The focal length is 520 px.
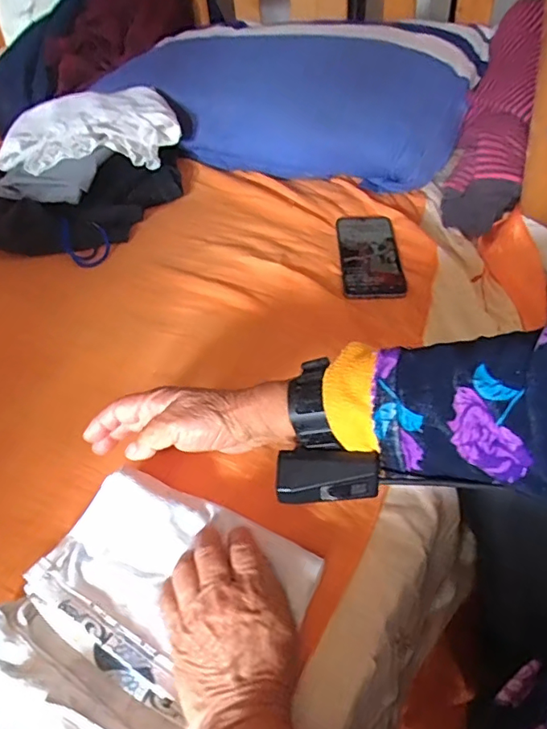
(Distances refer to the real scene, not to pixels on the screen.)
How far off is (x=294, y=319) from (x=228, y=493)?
9.25 inches

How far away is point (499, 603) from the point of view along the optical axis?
458mm

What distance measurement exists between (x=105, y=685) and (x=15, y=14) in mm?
1706

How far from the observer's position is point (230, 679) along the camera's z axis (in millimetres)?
322

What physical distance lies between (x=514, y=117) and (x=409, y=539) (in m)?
0.58

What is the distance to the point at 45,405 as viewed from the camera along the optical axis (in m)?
0.54

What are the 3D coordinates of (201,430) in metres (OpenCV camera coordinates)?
(-0.053, 0.049, 0.384)

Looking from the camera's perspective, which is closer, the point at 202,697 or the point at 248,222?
the point at 202,697

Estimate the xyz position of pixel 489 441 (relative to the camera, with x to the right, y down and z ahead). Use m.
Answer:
(0.130, 0.046, 0.315)

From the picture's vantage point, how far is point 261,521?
0.43 m

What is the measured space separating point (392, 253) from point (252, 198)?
26.1 centimetres

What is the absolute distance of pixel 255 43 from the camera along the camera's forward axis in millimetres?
940

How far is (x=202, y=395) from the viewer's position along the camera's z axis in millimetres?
393

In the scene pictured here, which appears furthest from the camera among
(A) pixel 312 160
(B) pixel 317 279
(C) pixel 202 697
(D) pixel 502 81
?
(A) pixel 312 160

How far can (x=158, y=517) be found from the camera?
0.41 meters

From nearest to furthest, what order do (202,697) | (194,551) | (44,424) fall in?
1. (202,697)
2. (194,551)
3. (44,424)

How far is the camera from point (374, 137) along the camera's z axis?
0.84 meters

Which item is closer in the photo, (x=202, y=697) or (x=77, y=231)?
(x=202, y=697)

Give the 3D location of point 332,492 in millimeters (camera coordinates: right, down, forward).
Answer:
(40, 87, 356)

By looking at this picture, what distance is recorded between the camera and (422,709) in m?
0.56

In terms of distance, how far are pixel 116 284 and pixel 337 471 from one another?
44.7cm

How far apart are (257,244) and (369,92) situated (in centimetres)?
36.0
